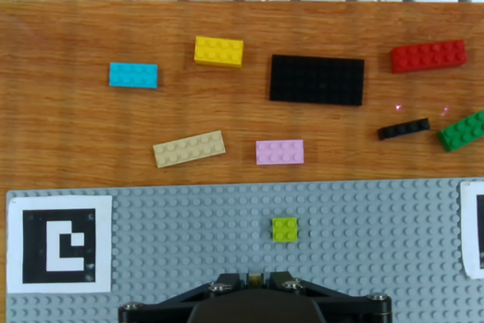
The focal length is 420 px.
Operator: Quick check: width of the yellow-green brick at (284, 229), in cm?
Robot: 1.6 cm
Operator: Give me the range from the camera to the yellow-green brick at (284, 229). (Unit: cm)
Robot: 27.8 cm
